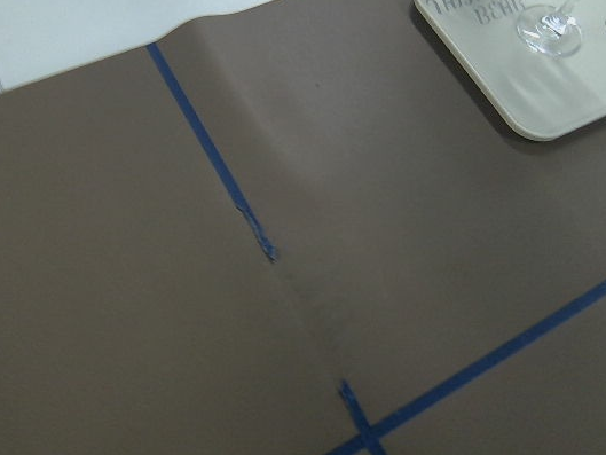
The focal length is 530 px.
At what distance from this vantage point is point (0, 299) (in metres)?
0.362

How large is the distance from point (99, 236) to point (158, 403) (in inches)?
5.05

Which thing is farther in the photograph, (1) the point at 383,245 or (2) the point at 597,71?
(2) the point at 597,71

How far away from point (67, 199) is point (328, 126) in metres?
0.218

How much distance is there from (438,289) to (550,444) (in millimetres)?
128

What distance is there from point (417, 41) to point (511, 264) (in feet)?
0.754

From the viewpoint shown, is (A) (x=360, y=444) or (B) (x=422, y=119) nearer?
(A) (x=360, y=444)

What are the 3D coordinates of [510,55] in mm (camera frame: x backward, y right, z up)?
(-517, 201, 167)

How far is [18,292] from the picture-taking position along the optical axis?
366mm

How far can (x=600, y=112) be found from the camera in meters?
0.501

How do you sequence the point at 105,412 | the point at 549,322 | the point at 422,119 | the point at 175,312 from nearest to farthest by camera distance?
the point at 105,412
the point at 175,312
the point at 549,322
the point at 422,119

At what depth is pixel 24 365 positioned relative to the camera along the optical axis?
34.8 centimetres

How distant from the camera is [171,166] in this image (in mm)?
419

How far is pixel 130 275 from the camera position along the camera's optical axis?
381 mm

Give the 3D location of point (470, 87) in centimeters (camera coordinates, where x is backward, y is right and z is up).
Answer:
(-49.5, 15.5, 13.0)

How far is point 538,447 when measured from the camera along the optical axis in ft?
1.228

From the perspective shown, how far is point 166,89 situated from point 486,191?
28.3 centimetres

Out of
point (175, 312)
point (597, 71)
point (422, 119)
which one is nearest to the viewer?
point (175, 312)

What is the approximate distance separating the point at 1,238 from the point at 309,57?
0.974 feet

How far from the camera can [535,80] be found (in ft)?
1.665

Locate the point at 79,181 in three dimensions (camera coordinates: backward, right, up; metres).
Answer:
(-0.404, -0.171, 0.035)

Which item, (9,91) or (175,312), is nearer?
(175,312)

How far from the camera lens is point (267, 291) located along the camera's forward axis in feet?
1.280
